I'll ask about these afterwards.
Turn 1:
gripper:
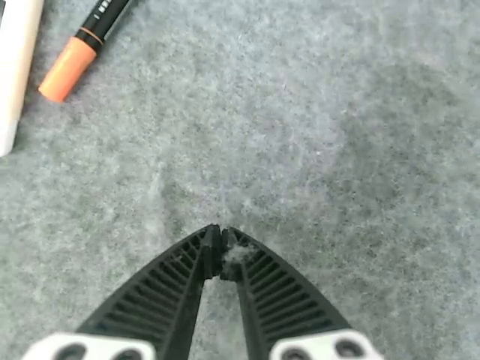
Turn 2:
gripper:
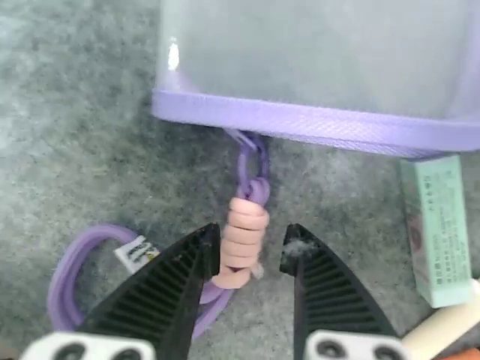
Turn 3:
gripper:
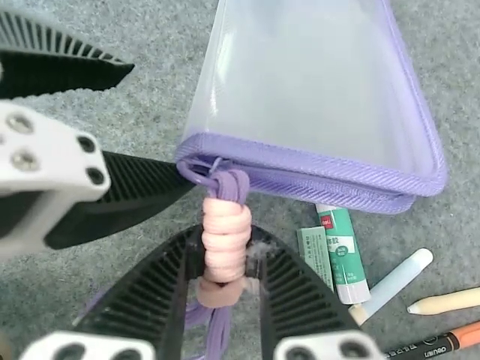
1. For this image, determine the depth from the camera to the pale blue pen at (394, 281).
about 0.23 m
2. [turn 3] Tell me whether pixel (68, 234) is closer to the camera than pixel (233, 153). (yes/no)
yes
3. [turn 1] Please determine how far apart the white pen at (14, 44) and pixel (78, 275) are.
about 0.09 m
